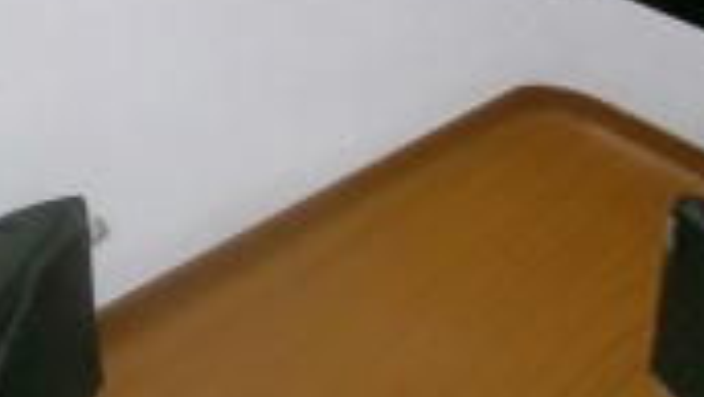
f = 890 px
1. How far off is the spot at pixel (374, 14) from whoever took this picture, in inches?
17.7 in
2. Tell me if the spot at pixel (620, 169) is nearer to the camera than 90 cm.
yes
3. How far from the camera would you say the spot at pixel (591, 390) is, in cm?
24.9 cm
